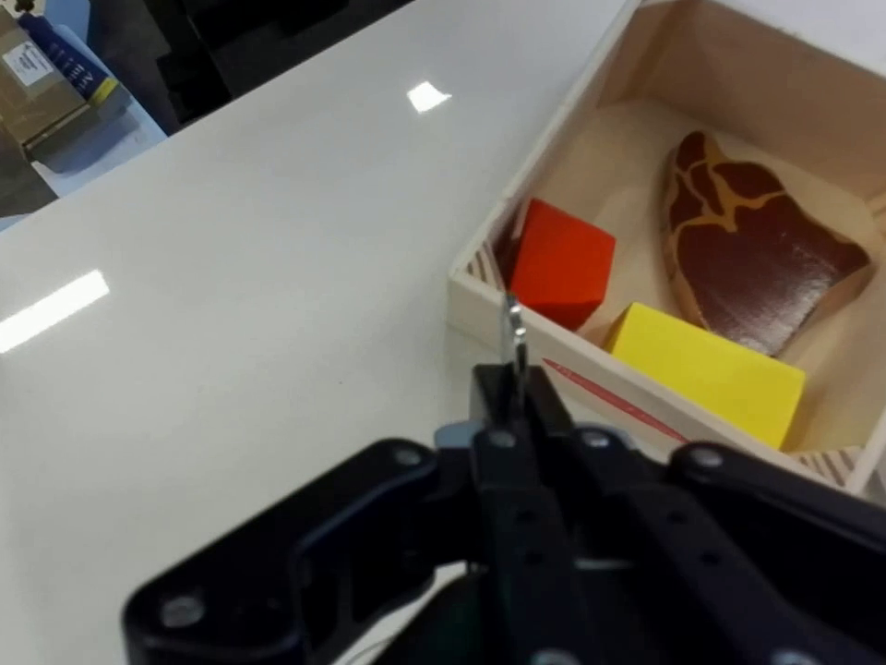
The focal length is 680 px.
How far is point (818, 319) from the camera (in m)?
0.253
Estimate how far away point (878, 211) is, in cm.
26.1
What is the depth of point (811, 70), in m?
0.226
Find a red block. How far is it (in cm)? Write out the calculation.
Location: (565, 250)
Endpoints: (519, 247), (605, 289)
Size in pixels = √((605 - 519)² + (289 - 247)²) = 96 px
Real size ≈ 3.2 cm
Depth = focal length · real size / size in pixels = 680 · 3.2 / 96 = 22.7 cm
